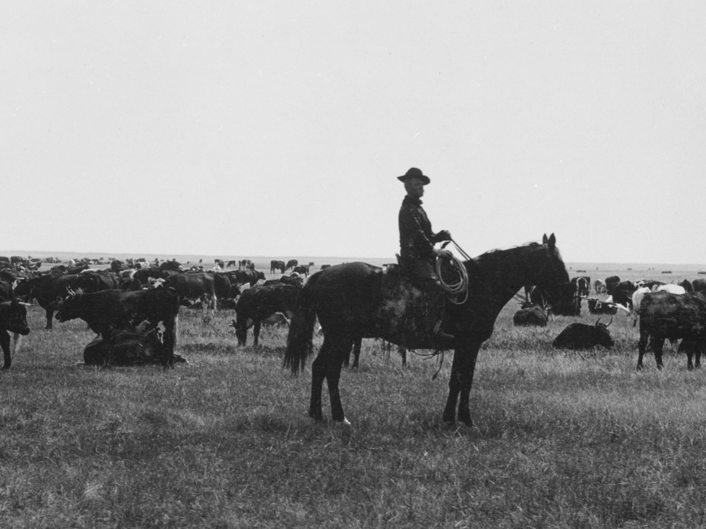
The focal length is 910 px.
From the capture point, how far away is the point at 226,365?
67.9 ft

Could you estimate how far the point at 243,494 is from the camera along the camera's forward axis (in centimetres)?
870

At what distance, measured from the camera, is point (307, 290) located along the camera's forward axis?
13.3 metres

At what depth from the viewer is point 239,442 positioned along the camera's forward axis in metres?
11.2

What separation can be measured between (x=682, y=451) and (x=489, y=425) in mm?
2735

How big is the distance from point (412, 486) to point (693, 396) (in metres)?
9.44

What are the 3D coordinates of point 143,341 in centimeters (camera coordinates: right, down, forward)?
(-491, 182, 2092)

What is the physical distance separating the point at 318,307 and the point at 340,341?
0.64 meters

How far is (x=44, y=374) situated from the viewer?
18378 mm

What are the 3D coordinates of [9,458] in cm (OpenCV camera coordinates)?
(-404, 228, 1026)

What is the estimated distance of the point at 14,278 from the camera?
37.5 m

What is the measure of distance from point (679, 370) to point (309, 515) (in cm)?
1591

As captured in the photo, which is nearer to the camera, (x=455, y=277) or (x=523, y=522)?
(x=523, y=522)

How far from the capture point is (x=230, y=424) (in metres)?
12.5

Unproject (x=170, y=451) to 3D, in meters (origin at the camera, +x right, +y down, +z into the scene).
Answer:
(-2.21, 2.25, 10.65)

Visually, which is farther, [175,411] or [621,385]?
[621,385]

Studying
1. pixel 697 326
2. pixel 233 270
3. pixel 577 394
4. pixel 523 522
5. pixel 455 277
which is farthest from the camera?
pixel 233 270

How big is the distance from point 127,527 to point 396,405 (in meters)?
7.43

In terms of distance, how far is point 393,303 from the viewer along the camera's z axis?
12997 mm

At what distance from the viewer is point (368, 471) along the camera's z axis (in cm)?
975

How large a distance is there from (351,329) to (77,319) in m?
24.3

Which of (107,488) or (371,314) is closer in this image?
(107,488)

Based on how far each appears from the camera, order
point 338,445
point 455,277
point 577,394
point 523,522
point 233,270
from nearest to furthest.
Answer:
point 523,522 → point 338,445 → point 455,277 → point 577,394 → point 233,270
